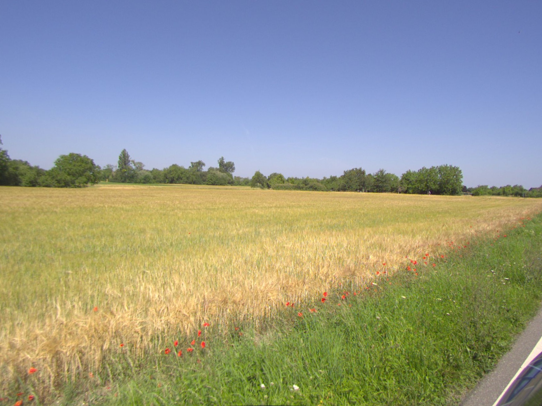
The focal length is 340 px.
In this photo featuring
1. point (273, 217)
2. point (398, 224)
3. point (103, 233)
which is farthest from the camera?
point (273, 217)

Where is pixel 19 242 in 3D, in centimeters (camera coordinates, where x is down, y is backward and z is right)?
(100, -880, -660)

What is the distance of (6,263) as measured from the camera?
7027mm

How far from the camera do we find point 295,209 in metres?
22.9

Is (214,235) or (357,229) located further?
(357,229)

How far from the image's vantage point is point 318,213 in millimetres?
21287

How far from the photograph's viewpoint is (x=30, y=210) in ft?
56.5

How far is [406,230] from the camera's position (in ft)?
41.5

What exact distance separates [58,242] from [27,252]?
118cm

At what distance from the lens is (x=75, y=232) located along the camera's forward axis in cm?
1076

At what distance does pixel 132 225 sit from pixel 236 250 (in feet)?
19.6

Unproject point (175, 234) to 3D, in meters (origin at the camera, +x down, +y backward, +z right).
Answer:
(1.02, -11.24, -3.19)

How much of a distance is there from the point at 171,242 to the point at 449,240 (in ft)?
26.5

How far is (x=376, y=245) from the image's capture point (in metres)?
9.59

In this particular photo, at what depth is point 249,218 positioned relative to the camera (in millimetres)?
17434

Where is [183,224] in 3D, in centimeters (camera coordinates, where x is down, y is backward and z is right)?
(89, -1437, -374)

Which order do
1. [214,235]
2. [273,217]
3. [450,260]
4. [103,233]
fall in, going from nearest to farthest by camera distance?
[450,260]
[103,233]
[214,235]
[273,217]

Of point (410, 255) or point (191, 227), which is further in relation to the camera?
point (191, 227)

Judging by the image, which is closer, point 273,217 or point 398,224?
point 398,224

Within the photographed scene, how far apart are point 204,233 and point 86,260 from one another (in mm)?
4938

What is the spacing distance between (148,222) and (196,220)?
220 centimetres

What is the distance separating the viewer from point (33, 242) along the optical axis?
28.7ft

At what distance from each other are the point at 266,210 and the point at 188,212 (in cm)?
514
